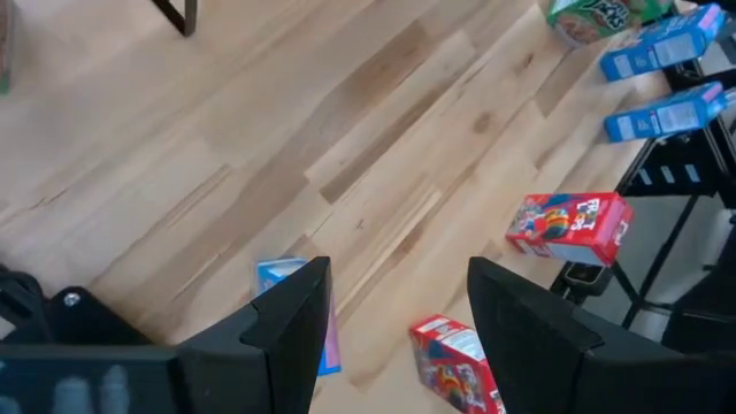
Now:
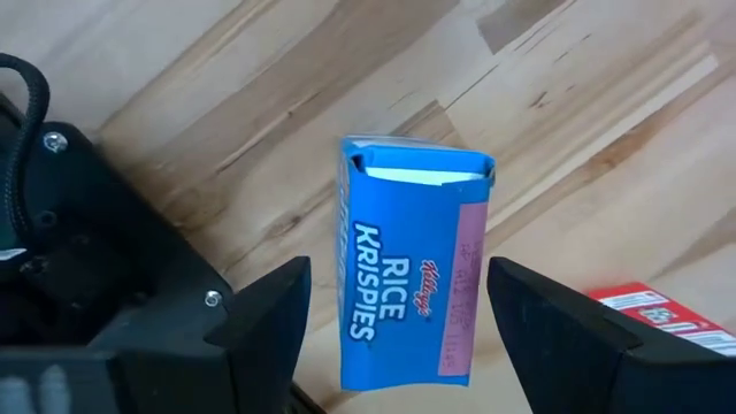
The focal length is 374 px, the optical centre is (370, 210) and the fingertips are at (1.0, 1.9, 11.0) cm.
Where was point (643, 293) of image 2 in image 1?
[439, 320]
